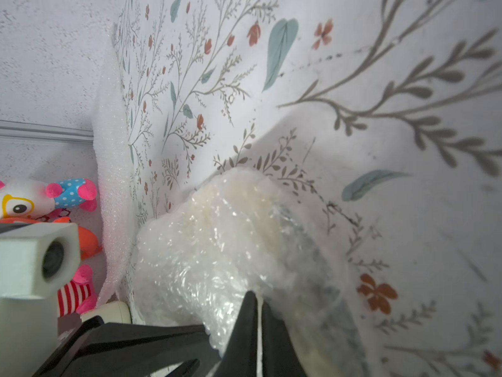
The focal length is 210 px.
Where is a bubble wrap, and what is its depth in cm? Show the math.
Location: (110, 144)
Endpoints: (110, 38), (117, 287)
Size in the image = √((117 − 110)² + (287 − 38)²) = 249 px
Physical size ≈ 47.8 cm
Distance = focal length × physical size ÷ size in the image = 210 × 47.8 ÷ 249 = 40.3 cm
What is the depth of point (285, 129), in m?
0.11
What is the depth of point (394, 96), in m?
0.07
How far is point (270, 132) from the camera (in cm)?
11.9
